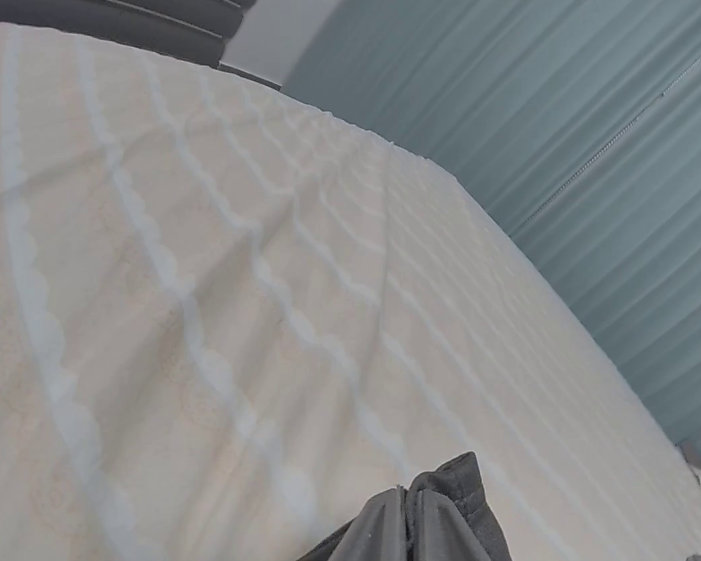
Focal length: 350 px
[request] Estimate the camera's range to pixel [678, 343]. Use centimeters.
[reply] 107.6 centimeters.
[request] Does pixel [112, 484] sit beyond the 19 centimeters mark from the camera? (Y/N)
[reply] N.
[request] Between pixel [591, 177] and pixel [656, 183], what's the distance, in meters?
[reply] 0.282 meters.
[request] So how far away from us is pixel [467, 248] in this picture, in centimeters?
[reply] 65.9 centimeters.
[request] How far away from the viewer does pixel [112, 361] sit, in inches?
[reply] 5.7 inches.
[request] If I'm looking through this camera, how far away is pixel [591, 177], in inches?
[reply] 48.7 inches.
